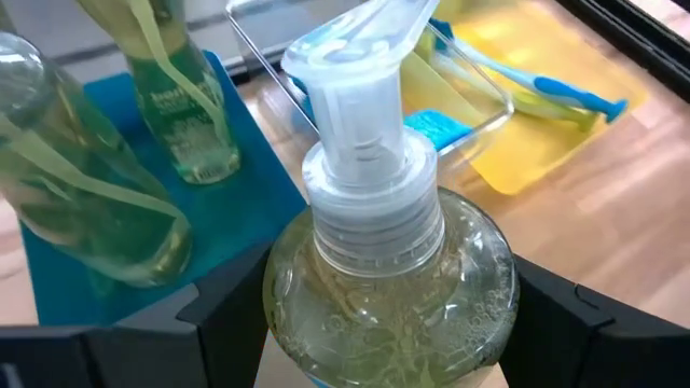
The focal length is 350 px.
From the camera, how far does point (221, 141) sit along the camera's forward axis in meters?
0.304

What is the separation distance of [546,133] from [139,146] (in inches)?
18.10

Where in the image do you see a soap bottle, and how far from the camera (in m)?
[283,313], 0.081 m

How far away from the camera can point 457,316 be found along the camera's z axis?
7.3 cm

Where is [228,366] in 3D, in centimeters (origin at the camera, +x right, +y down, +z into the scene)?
(-2.3, 3.4, 6.8)

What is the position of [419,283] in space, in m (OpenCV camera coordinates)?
(0.015, 0.018, 0.073)

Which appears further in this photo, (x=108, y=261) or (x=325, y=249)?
(x=108, y=261)

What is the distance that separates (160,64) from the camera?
225 mm

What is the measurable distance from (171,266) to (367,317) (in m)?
0.265

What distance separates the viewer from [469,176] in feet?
1.251

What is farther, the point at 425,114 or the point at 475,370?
the point at 425,114

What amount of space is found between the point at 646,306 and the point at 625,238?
70 millimetres

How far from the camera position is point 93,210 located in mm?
211

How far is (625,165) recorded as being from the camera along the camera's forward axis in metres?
0.411

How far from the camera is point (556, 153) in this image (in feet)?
1.341

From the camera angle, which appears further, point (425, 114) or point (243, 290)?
point (425, 114)

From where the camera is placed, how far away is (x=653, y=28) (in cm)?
51.2

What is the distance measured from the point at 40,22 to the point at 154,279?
15.27 inches
